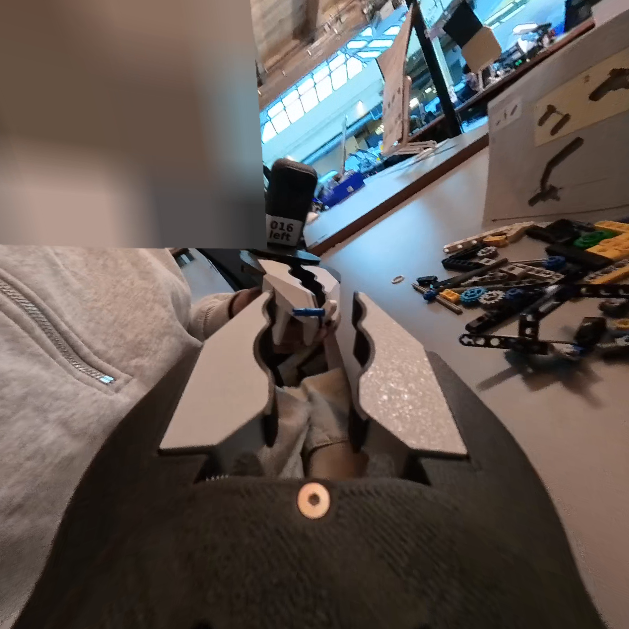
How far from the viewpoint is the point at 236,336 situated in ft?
0.322

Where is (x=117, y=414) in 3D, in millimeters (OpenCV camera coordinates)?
(-115, 58, 157)

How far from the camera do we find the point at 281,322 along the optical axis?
0.662 feet

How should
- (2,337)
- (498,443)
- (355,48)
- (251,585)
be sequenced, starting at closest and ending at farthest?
1. (251,585)
2. (498,443)
3. (2,337)
4. (355,48)

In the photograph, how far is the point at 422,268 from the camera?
1.124 ft

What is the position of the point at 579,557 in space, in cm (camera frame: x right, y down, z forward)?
(9.0, 8.2, 9.0)

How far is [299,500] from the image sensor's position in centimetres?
5.0

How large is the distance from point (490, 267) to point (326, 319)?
0.178 metres

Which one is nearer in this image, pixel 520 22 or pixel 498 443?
pixel 498 443

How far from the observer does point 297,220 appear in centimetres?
27.8

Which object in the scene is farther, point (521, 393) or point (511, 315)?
point (511, 315)

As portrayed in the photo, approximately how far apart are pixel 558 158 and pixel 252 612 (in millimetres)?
344

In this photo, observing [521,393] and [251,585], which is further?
[521,393]

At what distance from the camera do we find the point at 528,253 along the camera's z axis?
243mm

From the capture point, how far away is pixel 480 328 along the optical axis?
196 mm

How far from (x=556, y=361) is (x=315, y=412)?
0.186 metres

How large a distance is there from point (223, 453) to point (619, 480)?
14.3 centimetres

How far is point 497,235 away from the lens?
0.970 ft

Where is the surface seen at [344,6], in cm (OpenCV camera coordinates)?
(50.2, -512.3, 446.4)

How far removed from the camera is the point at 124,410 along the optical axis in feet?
0.530

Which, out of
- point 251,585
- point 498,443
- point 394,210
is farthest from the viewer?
point 394,210

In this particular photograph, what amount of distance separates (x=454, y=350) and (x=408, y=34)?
54.40 inches

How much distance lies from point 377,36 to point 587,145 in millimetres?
6766
